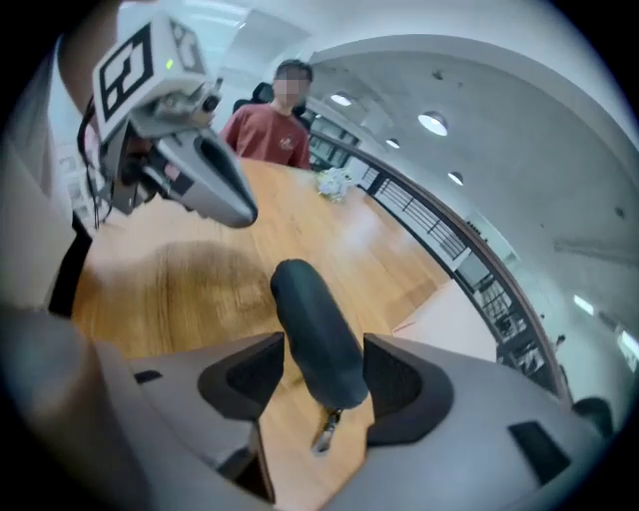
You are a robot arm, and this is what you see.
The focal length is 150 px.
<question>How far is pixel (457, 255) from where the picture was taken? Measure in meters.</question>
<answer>4.014 m.</answer>
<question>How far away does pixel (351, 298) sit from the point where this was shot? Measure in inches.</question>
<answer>9.2 in.</answer>
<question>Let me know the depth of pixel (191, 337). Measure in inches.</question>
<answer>4.3 in.</answer>
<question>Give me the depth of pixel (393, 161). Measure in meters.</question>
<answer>4.764 m.</answer>
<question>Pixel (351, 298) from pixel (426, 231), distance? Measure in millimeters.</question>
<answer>5766 mm.</answer>
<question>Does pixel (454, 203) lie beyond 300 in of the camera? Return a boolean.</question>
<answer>False</answer>
